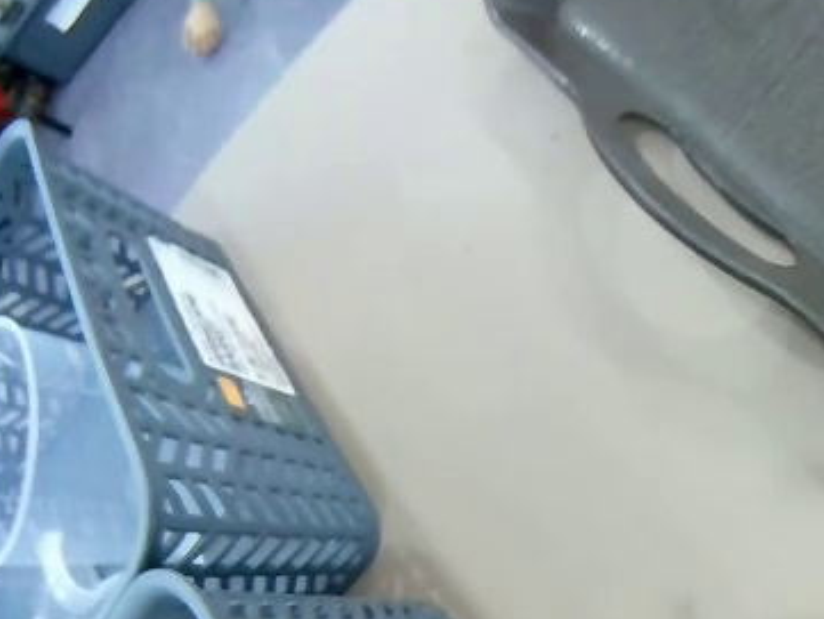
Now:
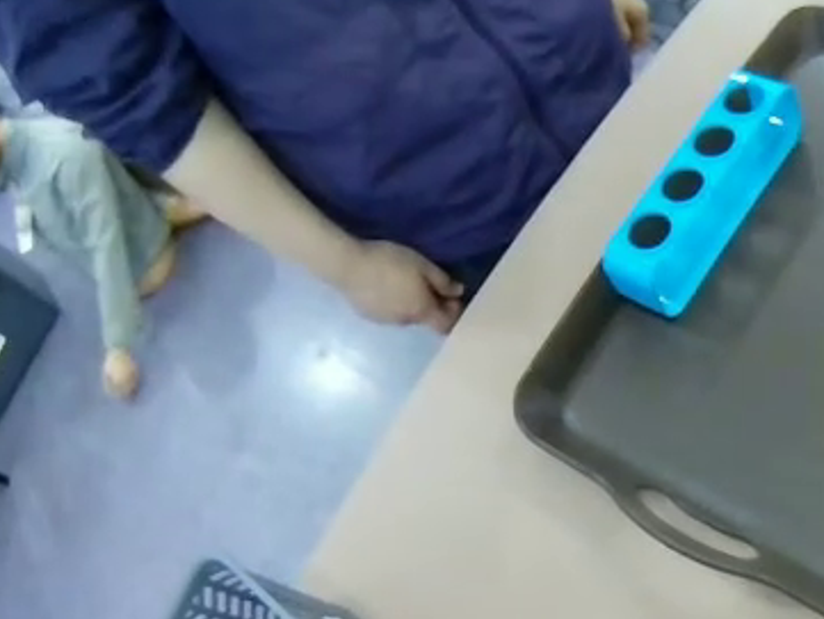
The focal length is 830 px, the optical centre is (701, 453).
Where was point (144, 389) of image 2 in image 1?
[224, 48]
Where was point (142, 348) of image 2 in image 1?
[231, 6]
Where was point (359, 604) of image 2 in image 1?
[235, 244]
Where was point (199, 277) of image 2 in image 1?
out of view
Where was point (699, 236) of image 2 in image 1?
out of view
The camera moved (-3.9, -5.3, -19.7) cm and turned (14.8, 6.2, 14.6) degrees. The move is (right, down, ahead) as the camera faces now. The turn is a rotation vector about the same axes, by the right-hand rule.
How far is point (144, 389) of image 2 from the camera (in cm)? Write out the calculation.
In image 1: (224, 48)
Lens distortion: too large to triangulate
Depth by eye ≈ 183.7 cm
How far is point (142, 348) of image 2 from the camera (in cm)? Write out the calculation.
In image 1: (231, 6)
Lens distortion: too large to triangulate
Depth by eye ≈ 188.5 cm
